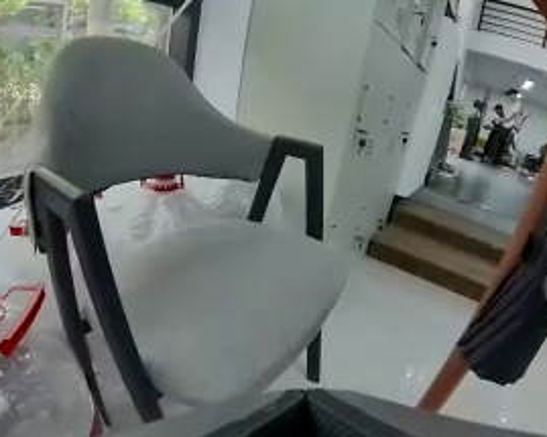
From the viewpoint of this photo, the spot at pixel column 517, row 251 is 9.3 inches away.
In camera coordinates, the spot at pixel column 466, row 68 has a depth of 213.8 inches.
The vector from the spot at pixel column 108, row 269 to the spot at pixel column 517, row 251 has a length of 14.7 inches.
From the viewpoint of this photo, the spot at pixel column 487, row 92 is 208.3 inches away.
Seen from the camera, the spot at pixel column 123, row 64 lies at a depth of 20.1 inches.
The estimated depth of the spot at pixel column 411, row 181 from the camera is 67.8 inches.
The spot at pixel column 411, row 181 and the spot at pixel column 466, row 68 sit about 224.7 inches from each other.
